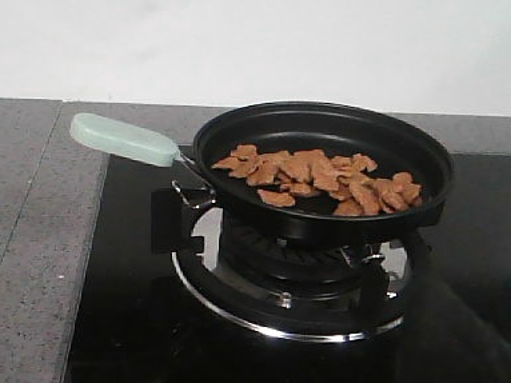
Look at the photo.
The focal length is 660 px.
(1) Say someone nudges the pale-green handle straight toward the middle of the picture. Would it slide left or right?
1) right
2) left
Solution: 1
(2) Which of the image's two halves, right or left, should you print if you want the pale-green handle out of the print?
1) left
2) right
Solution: 2
